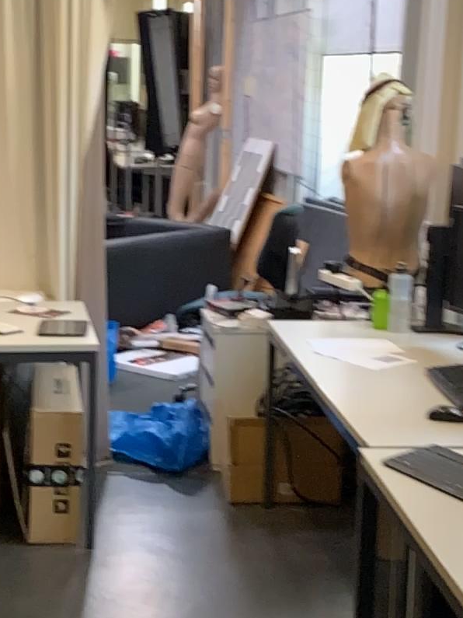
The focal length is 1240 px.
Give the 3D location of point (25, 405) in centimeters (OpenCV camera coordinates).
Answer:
(-76, 35, 454)

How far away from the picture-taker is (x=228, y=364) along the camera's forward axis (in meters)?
4.84

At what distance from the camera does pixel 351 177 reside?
4.91 meters

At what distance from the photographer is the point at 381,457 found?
9.82ft

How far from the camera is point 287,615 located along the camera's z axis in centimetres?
389

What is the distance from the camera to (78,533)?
444 cm

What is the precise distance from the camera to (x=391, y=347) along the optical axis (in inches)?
171

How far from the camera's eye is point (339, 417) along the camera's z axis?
351cm

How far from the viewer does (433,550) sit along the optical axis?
247 cm

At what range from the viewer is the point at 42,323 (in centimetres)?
479

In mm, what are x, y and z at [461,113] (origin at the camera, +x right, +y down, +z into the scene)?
(874, -740, 4728)
